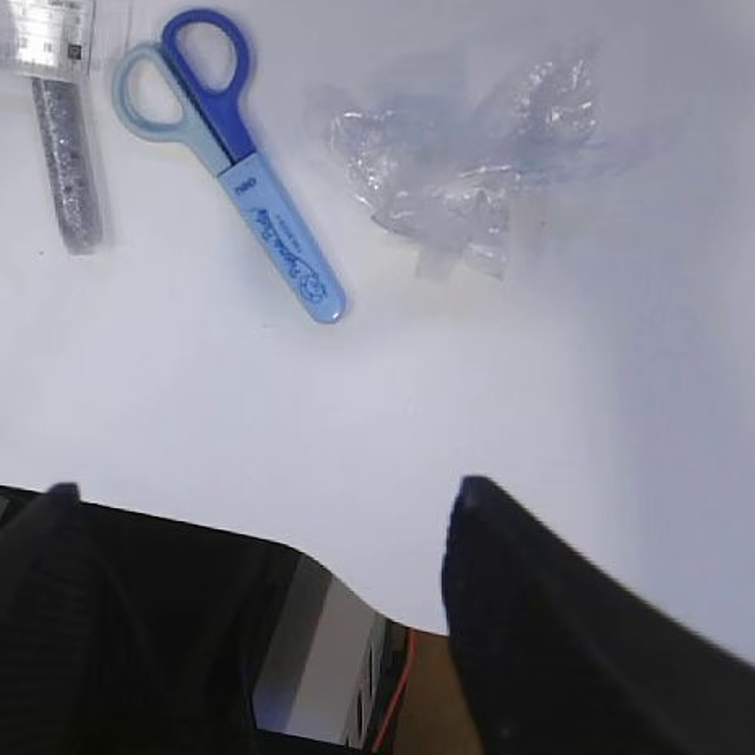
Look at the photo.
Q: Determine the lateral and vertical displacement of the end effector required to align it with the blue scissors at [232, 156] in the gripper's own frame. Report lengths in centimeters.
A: left: 0.7 centimetres, up: 1.2 centimetres
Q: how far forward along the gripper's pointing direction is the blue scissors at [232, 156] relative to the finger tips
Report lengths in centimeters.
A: 19.2 centimetres
